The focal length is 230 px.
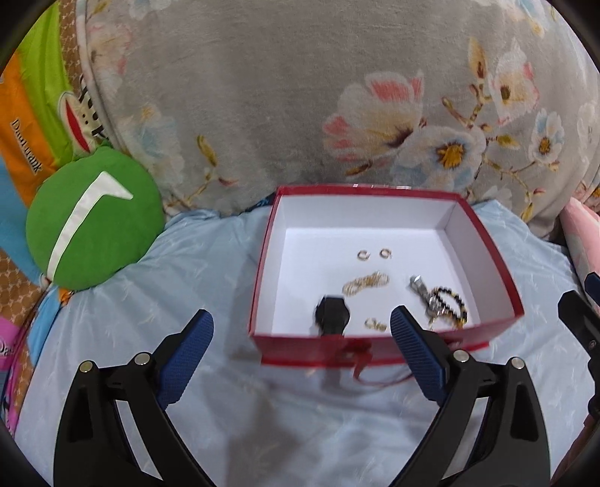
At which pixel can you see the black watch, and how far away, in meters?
[332, 313], 0.269 meters

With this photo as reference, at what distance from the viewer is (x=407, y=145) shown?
36.6 centimetres

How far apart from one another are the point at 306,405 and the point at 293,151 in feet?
1.28

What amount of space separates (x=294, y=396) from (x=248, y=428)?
0.07m

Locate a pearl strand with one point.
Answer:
(366, 283)

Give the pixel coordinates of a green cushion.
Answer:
(94,223)

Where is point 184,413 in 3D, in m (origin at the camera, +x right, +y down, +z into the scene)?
(-0.133, 0.197, 0.186)

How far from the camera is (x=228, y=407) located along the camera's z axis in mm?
201

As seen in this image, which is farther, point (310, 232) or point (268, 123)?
point (310, 232)

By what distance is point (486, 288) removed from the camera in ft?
0.84

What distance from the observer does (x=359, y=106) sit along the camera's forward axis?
315 millimetres

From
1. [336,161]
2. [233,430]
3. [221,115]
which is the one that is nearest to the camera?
[233,430]

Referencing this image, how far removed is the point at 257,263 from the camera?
370mm

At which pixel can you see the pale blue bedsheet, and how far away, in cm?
(195, 262), 37.5 cm

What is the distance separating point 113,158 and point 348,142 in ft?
1.66

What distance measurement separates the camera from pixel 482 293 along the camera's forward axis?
0.27m

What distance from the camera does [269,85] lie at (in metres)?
0.30

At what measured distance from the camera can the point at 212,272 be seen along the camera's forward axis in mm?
361

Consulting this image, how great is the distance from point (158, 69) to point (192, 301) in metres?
0.40

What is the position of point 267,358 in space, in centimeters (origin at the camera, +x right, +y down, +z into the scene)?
(-3.8, 13.5, 24.4)

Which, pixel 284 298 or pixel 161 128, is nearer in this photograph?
pixel 284 298
